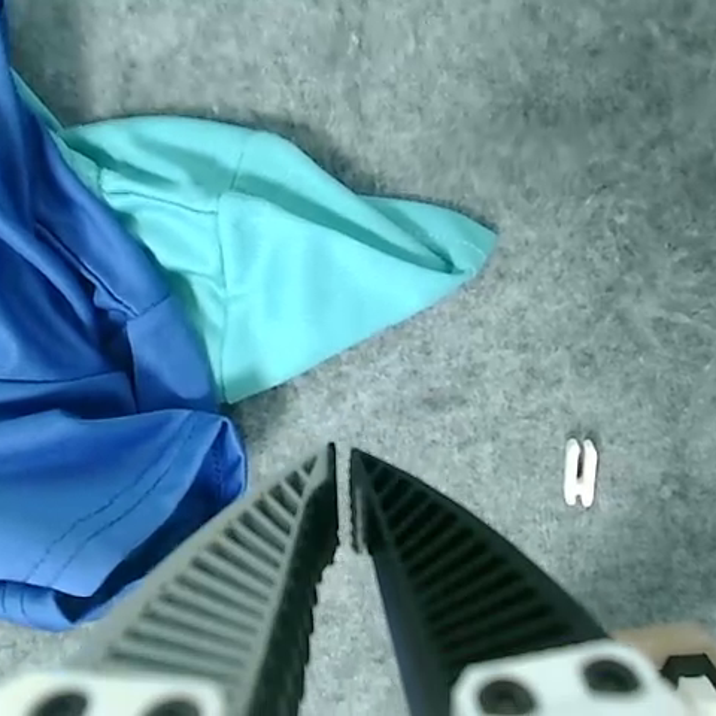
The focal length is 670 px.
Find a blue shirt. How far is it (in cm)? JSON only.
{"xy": [20, 388], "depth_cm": 19.3}
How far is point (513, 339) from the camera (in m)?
0.229
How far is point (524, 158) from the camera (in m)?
0.217
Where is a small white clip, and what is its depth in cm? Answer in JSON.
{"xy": [582, 472], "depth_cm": 23.5}
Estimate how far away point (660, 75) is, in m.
0.209
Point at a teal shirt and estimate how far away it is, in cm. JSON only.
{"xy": [290, 269], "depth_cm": 21.0}
